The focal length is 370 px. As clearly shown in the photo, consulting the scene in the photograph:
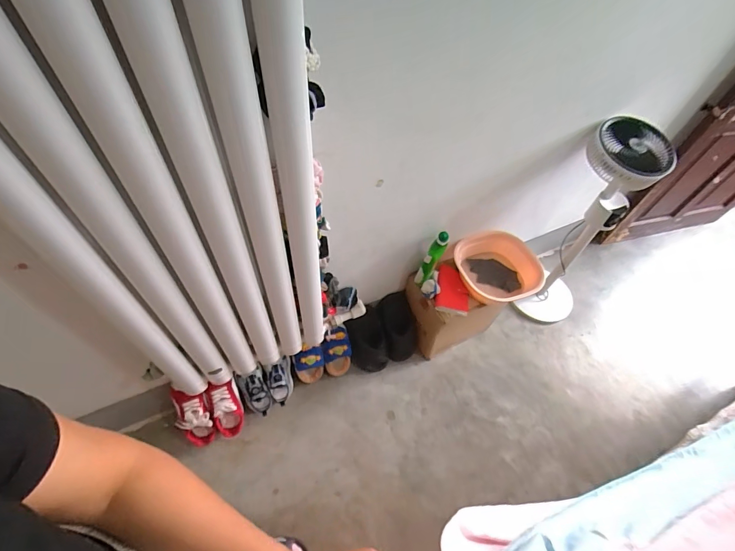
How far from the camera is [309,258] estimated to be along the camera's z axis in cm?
82.6

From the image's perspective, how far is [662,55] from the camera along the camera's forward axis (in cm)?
97.9

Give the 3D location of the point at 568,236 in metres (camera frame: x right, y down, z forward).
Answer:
(0.885, -0.171, 1.619)

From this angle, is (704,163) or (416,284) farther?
(704,163)

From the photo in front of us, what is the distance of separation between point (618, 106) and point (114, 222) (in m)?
1.334

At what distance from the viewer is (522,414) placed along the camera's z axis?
1.352 metres

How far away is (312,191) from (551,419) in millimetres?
1237

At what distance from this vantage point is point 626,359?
1.583 metres

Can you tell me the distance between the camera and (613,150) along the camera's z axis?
1159 millimetres

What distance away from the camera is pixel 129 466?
305 mm

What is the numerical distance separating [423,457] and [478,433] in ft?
0.710

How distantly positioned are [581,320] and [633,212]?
0.643 m

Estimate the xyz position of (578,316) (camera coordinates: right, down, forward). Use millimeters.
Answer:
(953, 184, 1666)

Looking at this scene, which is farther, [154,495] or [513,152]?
[513,152]

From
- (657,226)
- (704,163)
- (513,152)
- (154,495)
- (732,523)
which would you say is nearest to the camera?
(154,495)

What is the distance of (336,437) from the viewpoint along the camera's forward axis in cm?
126.5

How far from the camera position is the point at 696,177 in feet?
5.781

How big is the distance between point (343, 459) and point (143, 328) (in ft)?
2.642

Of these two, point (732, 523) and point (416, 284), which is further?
point (416, 284)

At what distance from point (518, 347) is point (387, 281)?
66.5 cm

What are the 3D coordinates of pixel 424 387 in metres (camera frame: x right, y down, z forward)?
(0.212, 0.419, 1.376)

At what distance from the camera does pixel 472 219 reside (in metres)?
1.233

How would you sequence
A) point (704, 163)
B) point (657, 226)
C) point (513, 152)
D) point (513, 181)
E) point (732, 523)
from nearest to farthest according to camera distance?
point (732, 523) < point (513, 152) < point (513, 181) < point (704, 163) < point (657, 226)
